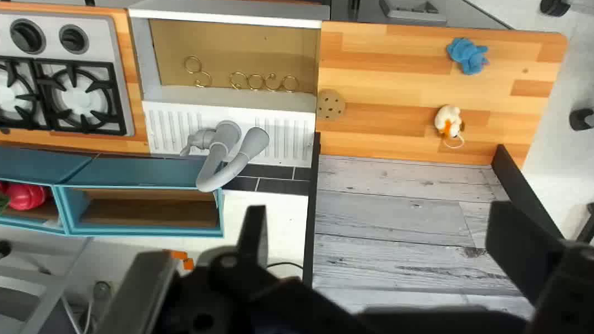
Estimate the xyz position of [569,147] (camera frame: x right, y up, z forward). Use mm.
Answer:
(993, 72, 1444)

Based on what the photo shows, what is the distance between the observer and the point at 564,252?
0.111 m

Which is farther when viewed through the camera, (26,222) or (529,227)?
(26,222)

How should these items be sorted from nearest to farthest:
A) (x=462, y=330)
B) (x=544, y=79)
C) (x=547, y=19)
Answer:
1. (x=462, y=330)
2. (x=544, y=79)
3. (x=547, y=19)

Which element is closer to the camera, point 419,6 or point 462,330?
point 462,330

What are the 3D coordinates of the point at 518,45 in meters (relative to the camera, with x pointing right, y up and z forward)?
(0.368, 0.203, 0.666)

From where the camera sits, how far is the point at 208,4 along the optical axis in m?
0.810

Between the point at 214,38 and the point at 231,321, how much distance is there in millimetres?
771

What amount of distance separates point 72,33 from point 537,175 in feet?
5.067

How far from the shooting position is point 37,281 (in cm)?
148.7

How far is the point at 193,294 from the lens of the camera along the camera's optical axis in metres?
0.105

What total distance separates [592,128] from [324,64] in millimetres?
1202

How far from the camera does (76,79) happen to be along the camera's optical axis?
2.645ft

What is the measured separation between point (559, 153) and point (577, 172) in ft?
0.395

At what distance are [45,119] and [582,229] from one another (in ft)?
6.127

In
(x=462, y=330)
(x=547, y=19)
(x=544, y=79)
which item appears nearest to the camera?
(x=462, y=330)

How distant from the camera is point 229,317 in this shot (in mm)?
102

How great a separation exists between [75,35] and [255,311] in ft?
2.696

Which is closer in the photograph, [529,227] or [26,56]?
[529,227]

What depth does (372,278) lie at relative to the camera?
574 millimetres

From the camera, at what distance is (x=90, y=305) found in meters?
1.916

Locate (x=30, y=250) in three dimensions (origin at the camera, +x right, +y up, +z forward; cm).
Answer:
(-122.4, -38.6, 192.7)

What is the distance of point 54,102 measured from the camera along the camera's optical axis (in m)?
0.840
